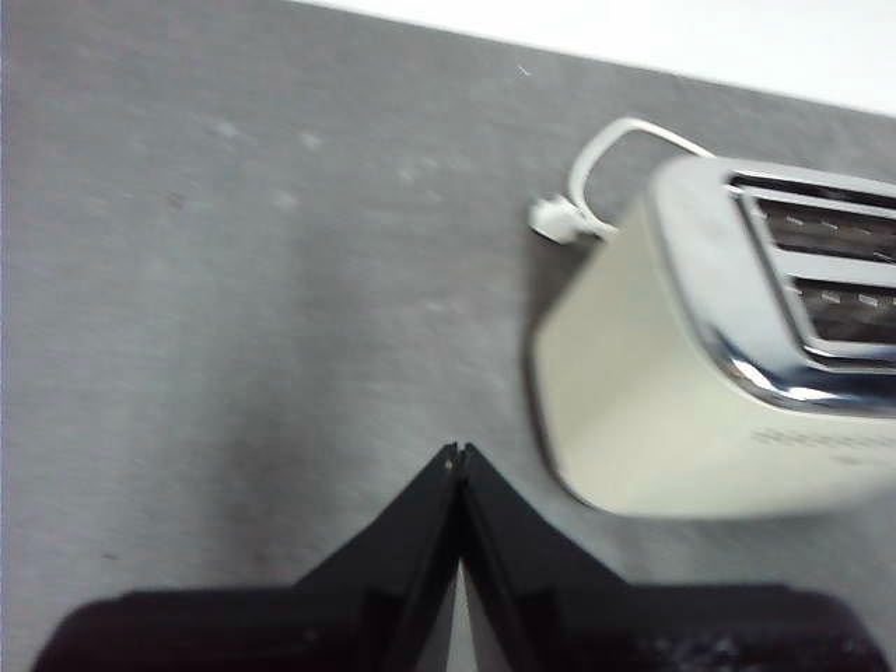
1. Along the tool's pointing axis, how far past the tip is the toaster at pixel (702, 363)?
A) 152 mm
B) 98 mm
A
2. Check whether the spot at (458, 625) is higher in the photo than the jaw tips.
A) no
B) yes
A
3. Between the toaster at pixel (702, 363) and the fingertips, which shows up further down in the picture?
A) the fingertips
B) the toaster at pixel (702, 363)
A
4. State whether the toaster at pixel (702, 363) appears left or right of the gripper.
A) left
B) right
B
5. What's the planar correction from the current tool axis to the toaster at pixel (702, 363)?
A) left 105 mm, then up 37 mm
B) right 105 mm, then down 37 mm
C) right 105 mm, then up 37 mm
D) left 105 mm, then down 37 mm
B
